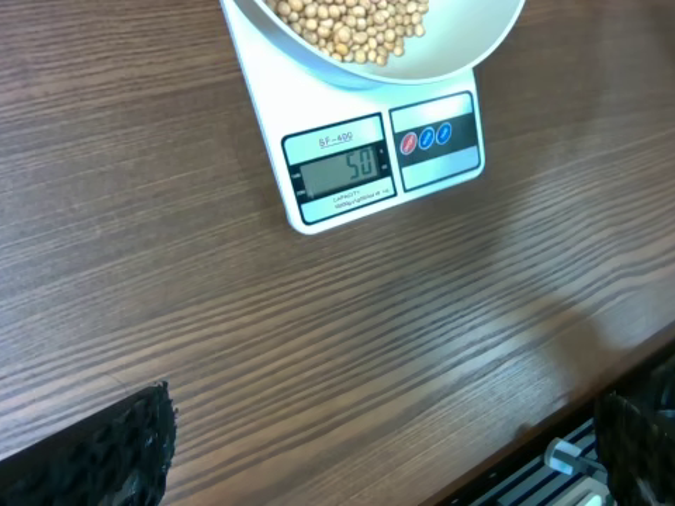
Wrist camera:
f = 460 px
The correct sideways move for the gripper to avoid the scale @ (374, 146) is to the right.
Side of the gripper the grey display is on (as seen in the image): left
